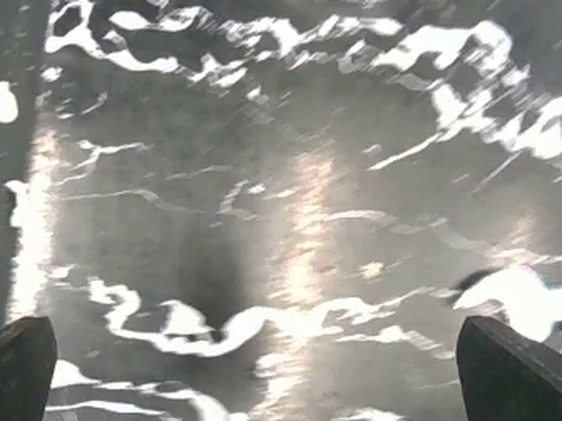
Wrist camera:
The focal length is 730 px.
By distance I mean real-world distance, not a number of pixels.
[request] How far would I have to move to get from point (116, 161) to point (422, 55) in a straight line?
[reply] It comes to 15.3 cm.
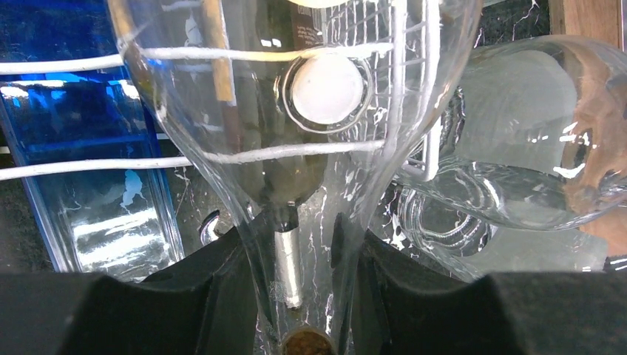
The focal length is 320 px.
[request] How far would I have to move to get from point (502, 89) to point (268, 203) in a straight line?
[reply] It comes to 11.6 cm.
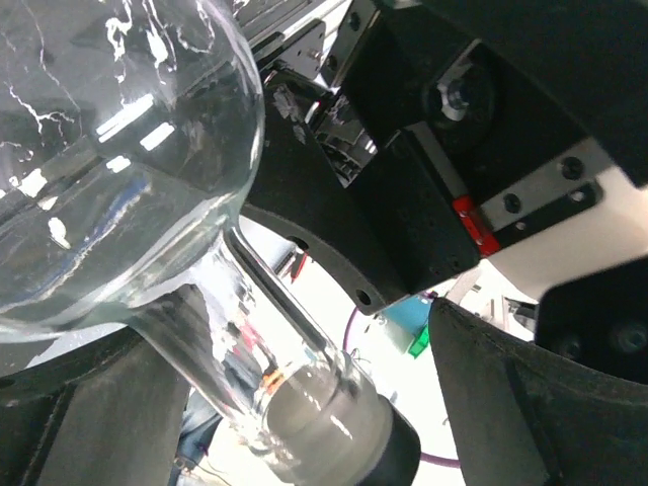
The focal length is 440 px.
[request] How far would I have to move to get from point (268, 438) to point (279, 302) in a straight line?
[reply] It comes to 3.1 cm.
